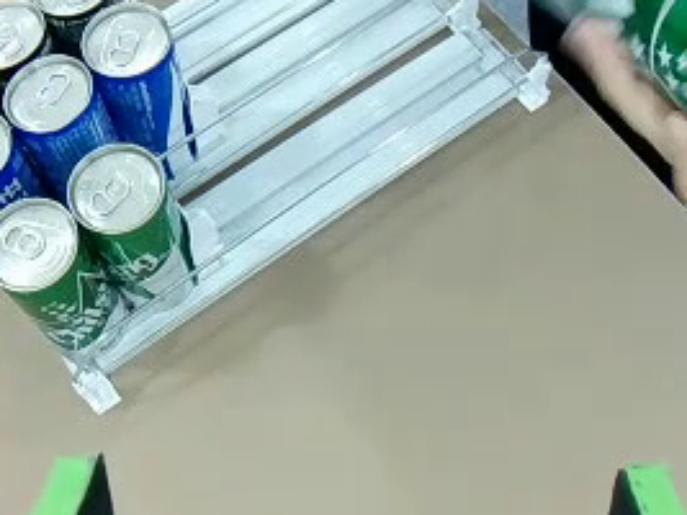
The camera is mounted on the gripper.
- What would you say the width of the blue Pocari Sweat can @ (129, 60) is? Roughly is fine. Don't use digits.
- Five centimetres.
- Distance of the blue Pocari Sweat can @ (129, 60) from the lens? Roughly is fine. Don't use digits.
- Fifty centimetres.
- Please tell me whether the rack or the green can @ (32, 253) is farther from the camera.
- The rack.
